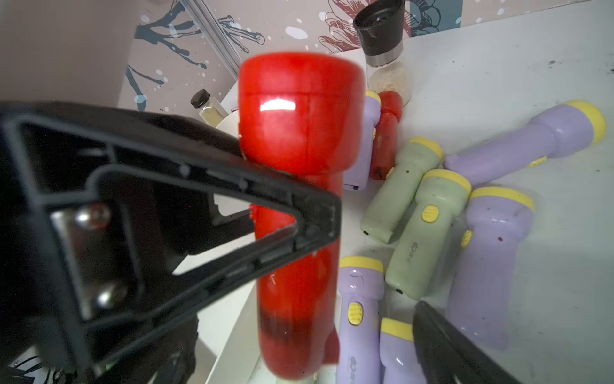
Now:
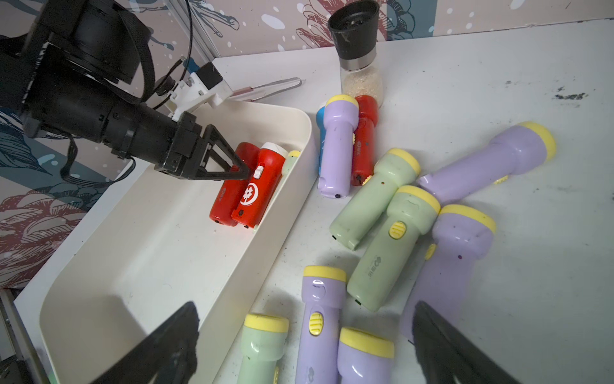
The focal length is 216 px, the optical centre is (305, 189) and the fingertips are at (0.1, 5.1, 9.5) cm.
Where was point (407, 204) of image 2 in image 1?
[437, 187]
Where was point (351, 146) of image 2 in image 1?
[371, 141]
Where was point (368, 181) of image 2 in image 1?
[391, 172]
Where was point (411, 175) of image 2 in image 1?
[436, 160]
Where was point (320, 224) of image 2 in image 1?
[350, 222]
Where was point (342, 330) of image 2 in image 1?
[383, 320]
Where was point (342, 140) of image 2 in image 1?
[364, 135]
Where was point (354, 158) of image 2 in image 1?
[374, 152]
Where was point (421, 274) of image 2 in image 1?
[460, 263]
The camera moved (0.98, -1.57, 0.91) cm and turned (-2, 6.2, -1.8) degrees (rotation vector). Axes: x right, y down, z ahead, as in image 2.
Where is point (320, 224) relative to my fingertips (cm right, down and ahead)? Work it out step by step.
Same point in image 1: (350, 222)
Lens distortion: small
With the camera's turn undone = (350, 222) rotated by (2, -6.2, 1.8) degrees = (325, 215)
Shift in y = 215 - 224 = -9 px, too small to triangulate
Depth by eye ≈ 28.4 cm
Right of the camera ≈ 2.0 cm
Down from the camera ≈ 4.3 cm
Offset = (right, down, depth) - fingertips = (2.0, 4.3, 28.4) - (0.1, 5.1, 9.5) = (1.9, -0.8, 18.9) cm
Between the fingers? no
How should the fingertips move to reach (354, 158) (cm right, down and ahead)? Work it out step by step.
Same point in image 1: (374, 152)
Lens distortion: small
With the camera's turn undone = (374, 152) rotated by (2, -6.2, 1.8) degrees = (351, 147)
Shift in y = 147 - 158 = -11 px
Pixels from centre = 147 - 189 = -42 px
Depth = (focal length * move down - pixels from centre * move ahead) / shift = (216 * (-1.57) - (-42) * 0.91) / (-11) = (-339.12 - (-38.22)) / (-11) = -300.9 / (-11) = 27.4 cm
Right of the camera ≈ 6.2 cm
Down from the camera ≈ -3.7 cm
Offset = (right, down, depth) - fingertips = (6.2, -3.7, 27.4) - (0.1, 5.1, 9.5) = (6.1, -8.8, 17.9) cm
Between the fingers? no
